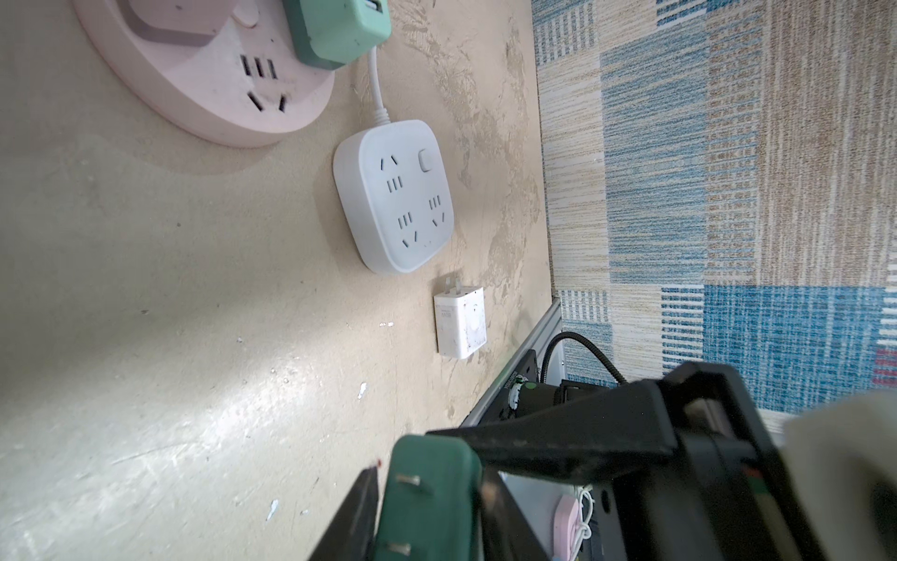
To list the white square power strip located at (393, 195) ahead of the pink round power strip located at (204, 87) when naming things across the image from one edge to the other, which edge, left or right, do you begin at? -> right
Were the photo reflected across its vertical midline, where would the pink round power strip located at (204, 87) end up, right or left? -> right
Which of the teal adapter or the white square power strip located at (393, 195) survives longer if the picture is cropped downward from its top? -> the white square power strip
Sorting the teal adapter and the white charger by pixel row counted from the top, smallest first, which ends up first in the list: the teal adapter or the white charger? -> the teal adapter
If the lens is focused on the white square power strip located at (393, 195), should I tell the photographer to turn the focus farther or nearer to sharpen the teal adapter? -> nearer
